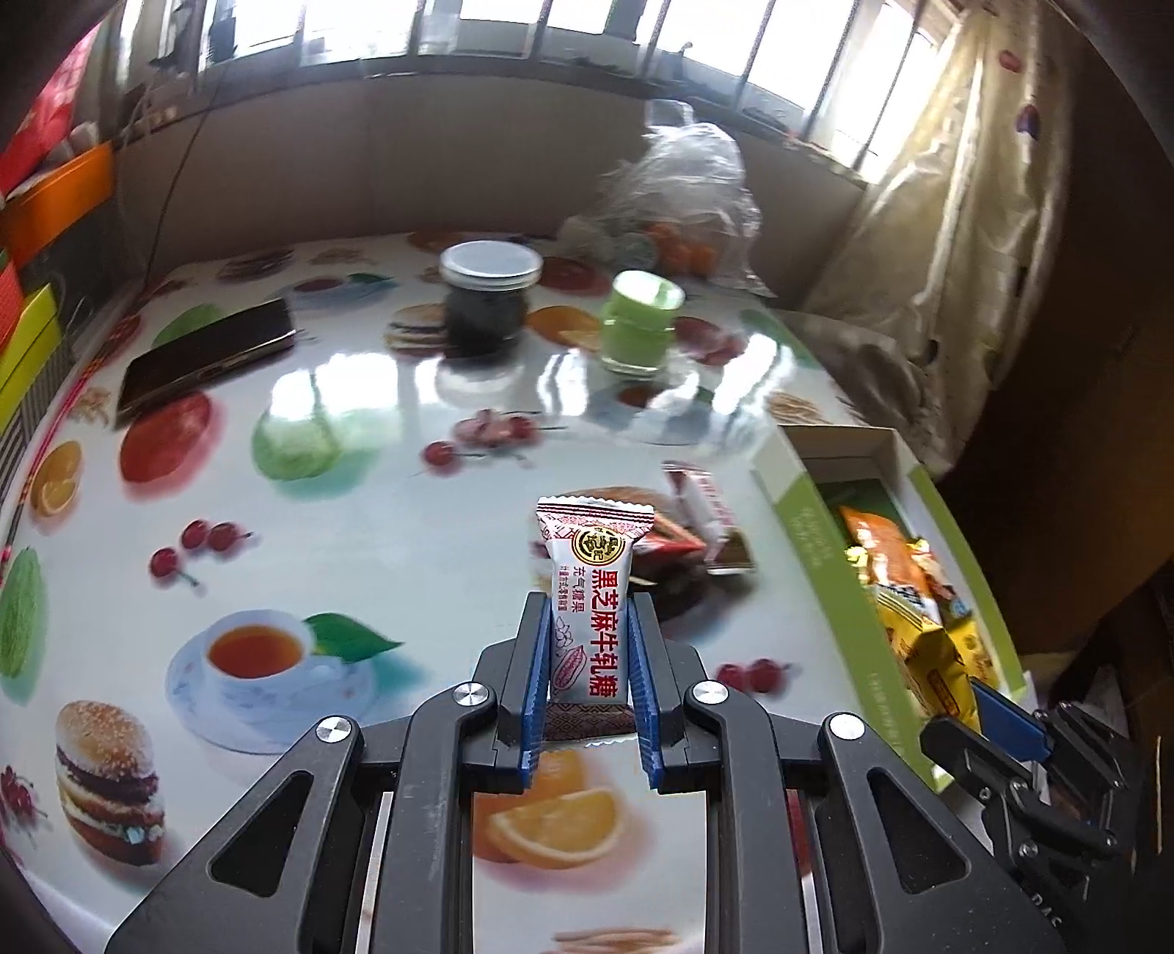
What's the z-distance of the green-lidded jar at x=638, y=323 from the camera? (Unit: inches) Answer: 11.5in.
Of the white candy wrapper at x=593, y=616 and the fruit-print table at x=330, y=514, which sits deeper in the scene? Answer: The fruit-print table.
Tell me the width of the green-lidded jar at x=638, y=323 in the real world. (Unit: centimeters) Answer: 5.3cm.
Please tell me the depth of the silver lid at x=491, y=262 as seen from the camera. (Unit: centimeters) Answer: 28.1cm.
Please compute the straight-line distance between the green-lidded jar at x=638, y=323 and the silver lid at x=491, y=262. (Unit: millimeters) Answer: 112mm.
